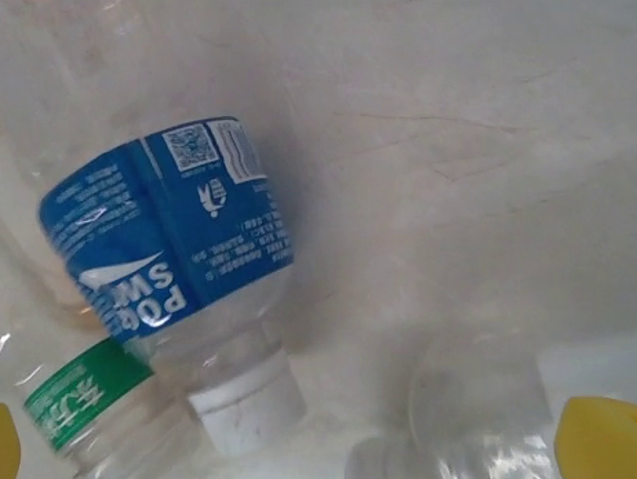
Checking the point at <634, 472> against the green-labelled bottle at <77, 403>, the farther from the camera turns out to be the green-labelled bottle at <77, 403>.
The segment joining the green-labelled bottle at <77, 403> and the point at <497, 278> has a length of 0.134 metres.
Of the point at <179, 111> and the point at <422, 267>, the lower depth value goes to the point at <179, 111>.
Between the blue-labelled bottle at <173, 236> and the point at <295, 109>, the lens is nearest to the blue-labelled bottle at <173, 236>.
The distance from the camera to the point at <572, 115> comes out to 0.158 metres.
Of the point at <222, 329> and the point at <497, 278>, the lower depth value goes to the point at <222, 329>.
